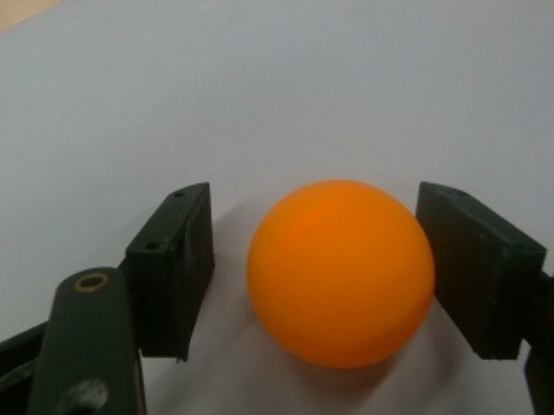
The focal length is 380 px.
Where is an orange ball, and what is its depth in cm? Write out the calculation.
Pixel: (340, 258)
Opposite edges: (341, 180), (341, 367)
Apparent size = 367 - 180 = 187 px
True size: about 3.9 cm
Distance from the camera = focal length * true size / apparent size = 380 * 3.9 / 187 = 7.9 cm
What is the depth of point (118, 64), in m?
0.147
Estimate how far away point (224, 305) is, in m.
0.101
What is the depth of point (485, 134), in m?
0.126
